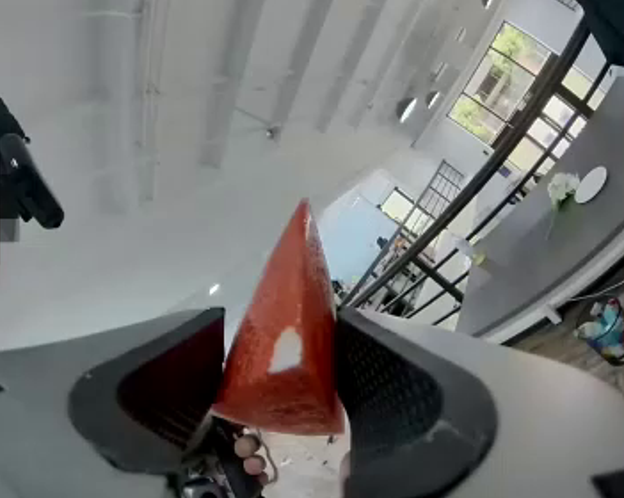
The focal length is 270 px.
Would you say point x=180, y=75 lies more than 0.8 metres from where the camera is? Answer in JSON.
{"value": true}
Could you estimate how far point x=278, y=84 is from the camera, in meters? Roughly is fine. Answer in JSON.
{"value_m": 3.2}
What distance separates point x=232, y=59 from the camera, in meters? Roughly is fine. Answer in JSON.
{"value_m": 2.3}
